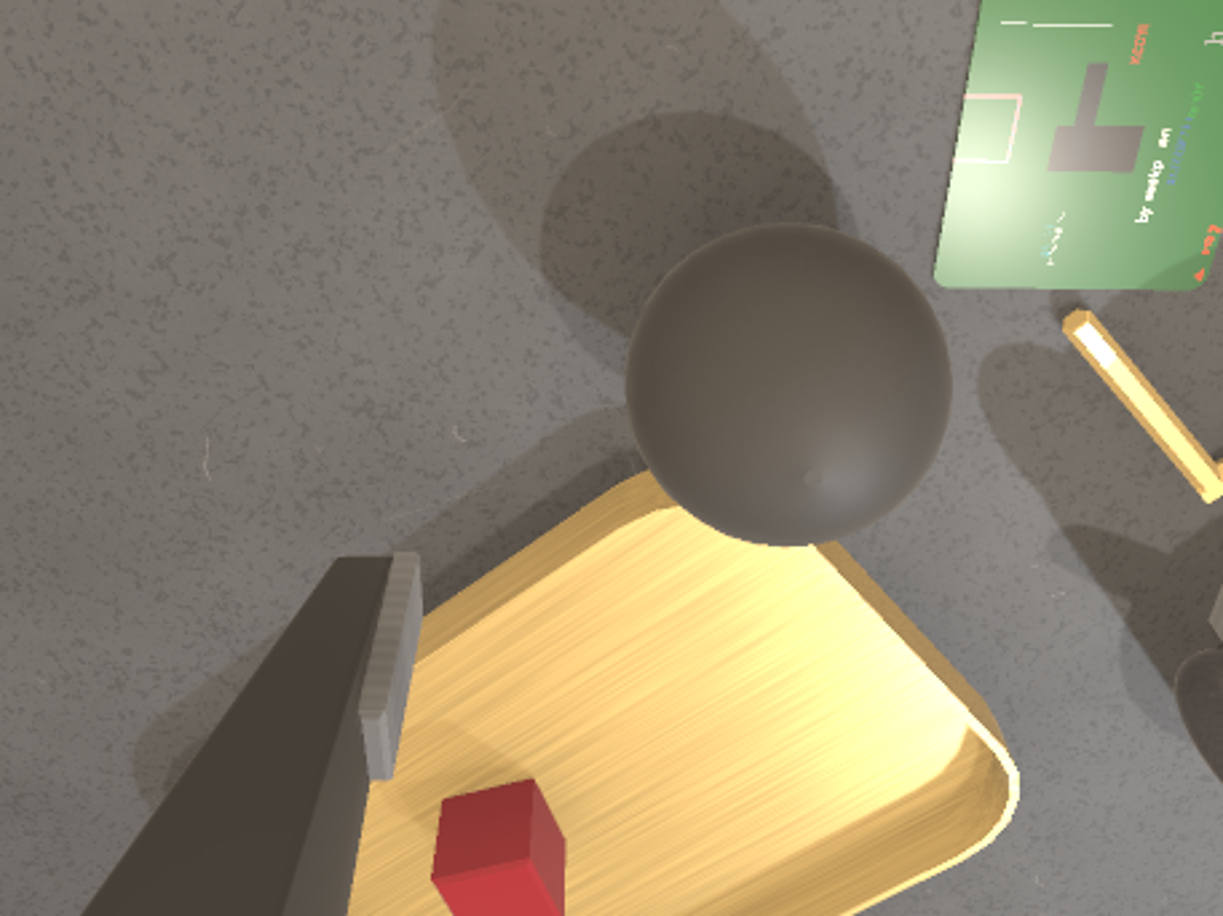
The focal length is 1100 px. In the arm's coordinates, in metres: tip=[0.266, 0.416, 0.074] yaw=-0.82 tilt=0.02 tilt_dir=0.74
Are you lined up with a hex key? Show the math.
Hex key: pixel (1168, 424)
Going straight down, the gripper lands at: (709, 182)
Gap right in the image ≈ 0.097 m
Gap up in the image ≈ -0.050 m
Image right, in the arm's axes = (cos(yaw), sin(yaw)) = (cos(-0.82), sin(-0.82)) = (0.682, -0.731)
Image up, in the arm's axes = (-sin(yaw), cos(yaw)) = (0.731, 0.682)
Move = gap right × image right + gap up × image up = 0.097 × (0.682, -0.731) + (-0.050) × (0.731, 0.682) = (0.030, -0.105) m
New position = tip + move = (0.266, 0.416) + (0.030, -0.105) = (0.296, 0.311) m
Distance to move = √(0.030² + (-0.105)²) = 0.109 m
Lined up (within 0.02 m)? 0.109 ≥ 0.02, so no
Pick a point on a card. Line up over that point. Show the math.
Card: pixel (1127, 38)
Going straight down, the gripper lands at: (709, 182)
Gap right in the image ≈ 0.072 m
Gap up in the image ≈ 0.027 m
Image right, in the arm's axes = (cos(yaw), sin(yaw)) = (cos(-0.82), sin(-0.82)) = (0.682, -0.731)
Image up, in the arm's axes = (-sin(yaw), cos(yaw)) = (0.731, 0.682)
Move = gap right × image right + gap up × image up = 0.072 × (0.682, -0.731) + 0.027 × (0.731, 0.682) = (0.069, -0.034) m
New position = tip + move = (0.266, 0.416) + (0.069, -0.034) = (0.335, 0.382) m
Distance to move = √(0.069² + (-0.034)²) = 0.077 m
Already lined up (within 0.02 m)? 0.077 ≥ 0.02, so no
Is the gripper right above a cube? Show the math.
Cube: pixel (499, 861)
Going straight down, the gripper lands at: (709, 182)
Gap right in the image ≈ -0.043 m
Gap up in the image ≈ -0.159 m
Image right, in the arm's axes = (cos(yaw), sin(yaw)) = (cos(-0.82), sin(-0.82)) = (0.682, -0.731)
Image up, in the arm's axes = (-sin(yaw), cos(yaw)) = (0.731, 0.682)
Move = gap right × image right + gap up × image up = -0.043 × (0.682, -0.731) + (-0.159) × (0.731, 0.682) = (-0.146, -0.077) m
New position = tip + move = (0.266, 0.416) + (-0.146, -0.077) = (0.120, 0.339) m
Distance to move = √((-0.146)² + (-0.077)²) = 0.165 m
Lined up (within 0.02 m)? 0.165 ≥ 0.02, so no
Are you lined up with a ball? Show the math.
Ball: pixel (788, 384)
Going straight down, the gripper lands at: (709, 182)
Gap right in the image ≈ 0.008 m
Gap up in the image ≈ -0.012 m
Image right, in the arm's axes = (cos(yaw), sin(yaw)) = (cos(-0.82), sin(-0.82)) = (0.682, -0.731)
Image up, in the arm's axes = (-sin(yaw), cos(yaw)) = (0.731, 0.682)
Move = gap right × image right + gap up × image up = 0.008 × (0.682, -0.731) + (-0.012) × (0.731, 0.682) = (-0.003, -0.014) m
New position = tip + move = (0.266, 0.416) + (-0.003, -0.014) = (0.263, 0.402) m
Distance to move = √((-0.003)² + (-0.014)²) = 0.014 m
Lined up (within 0.02 m)? 0.014 < 0.02, so yes
